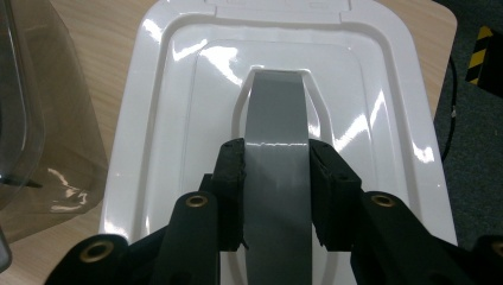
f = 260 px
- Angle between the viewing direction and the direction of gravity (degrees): 19
